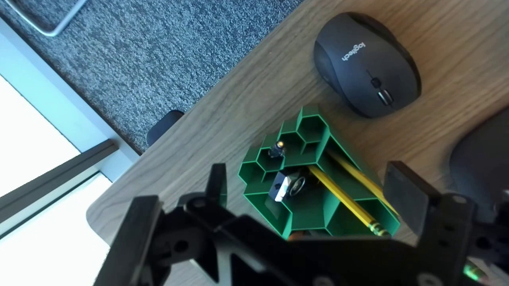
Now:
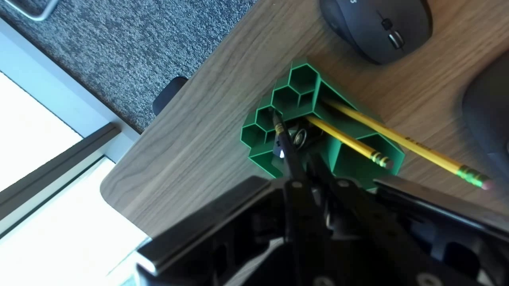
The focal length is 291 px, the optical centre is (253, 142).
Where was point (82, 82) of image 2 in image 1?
[85, 98]
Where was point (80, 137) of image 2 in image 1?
[78, 152]
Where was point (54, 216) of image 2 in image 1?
[41, 230]
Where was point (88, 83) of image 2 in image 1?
[91, 99]
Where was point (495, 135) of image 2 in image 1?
[481, 196]
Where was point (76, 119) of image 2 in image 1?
[75, 133]
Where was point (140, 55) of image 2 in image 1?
[145, 76]
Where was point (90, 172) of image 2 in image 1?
[82, 187]
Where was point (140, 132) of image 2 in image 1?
[137, 151]
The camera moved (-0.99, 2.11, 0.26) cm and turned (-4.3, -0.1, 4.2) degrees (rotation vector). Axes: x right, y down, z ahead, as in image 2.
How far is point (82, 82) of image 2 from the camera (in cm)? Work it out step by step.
In image 1: (85, 98)
Lens distortion: small
Corrected for the turn = (85, 98) rotated by (4.3, 0.1, -4.2) degrees = (80, 88)
Shift in y = 88 - 82 = 6 px, too small to triangulate
Estimated depth ≈ 116.5 cm
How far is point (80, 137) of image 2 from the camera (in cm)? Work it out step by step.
In image 1: (78, 152)
Lens distortion: small
Corrected for the turn = (78, 152) rotated by (4.3, 0.1, -4.2) degrees = (79, 143)
Shift in y = 143 - 137 = 6 px, too small to triangulate
Estimated depth ≈ 123.1 cm
